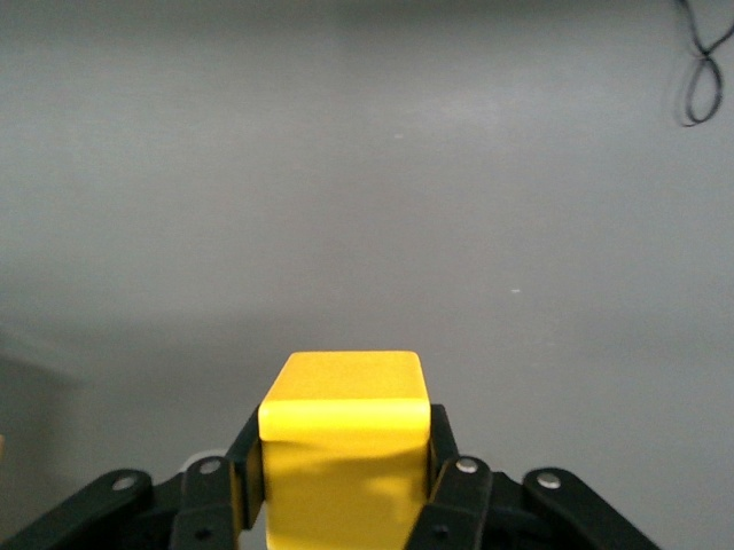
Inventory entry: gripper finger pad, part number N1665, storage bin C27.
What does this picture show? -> A black gripper is holding a yellow block with rounded edges above a plain grey surface, with a looped dark cable lying in one corner.
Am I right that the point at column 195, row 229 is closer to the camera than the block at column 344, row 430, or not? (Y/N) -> N
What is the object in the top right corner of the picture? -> A thin black cable
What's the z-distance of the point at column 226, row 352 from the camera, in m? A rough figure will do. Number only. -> 0.56
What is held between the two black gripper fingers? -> A yellow block
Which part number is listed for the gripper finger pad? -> N1665
